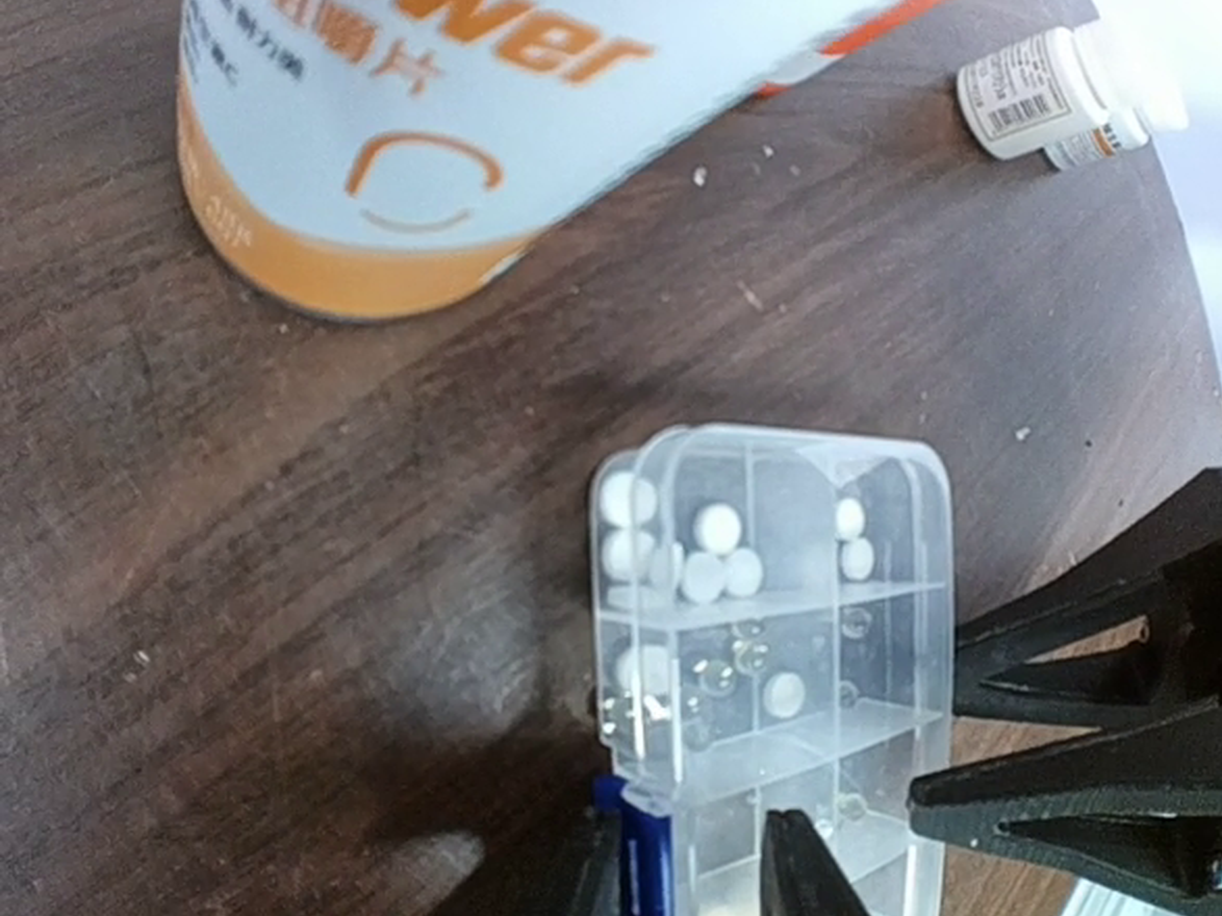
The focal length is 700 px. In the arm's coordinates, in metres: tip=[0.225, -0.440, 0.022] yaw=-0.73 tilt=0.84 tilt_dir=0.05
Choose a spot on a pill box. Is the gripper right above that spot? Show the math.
Pill box: at (798, 696)
Spot straight below the gripper: (692, 842)
Offset right in the image ≈ 0.031 m
Offset up in the image ≈ 0.017 m
Image right, in the arm's axes = (cos(yaw), sin(yaw)) = (cos(-0.73), sin(-0.73)) = (0.745, -0.667)
Image up, in the arm's axes = (-sin(yaw), cos(yaw)) = (0.667, 0.745)
Move = offset right × image right + offset up × image up = 0.031 × (0.745, -0.667) + 0.017 × (0.667, 0.745) = (0.034, -0.008) m
Target = tip + move = (0.225, -0.440) + (0.034, -0.008) = (0.259, -0.448) m
Distance to move = √(0.034² + (-0.008)²) = 0.035 m
Lined up (within 0.02 m)? 0.035 ≥ 0.02, so no
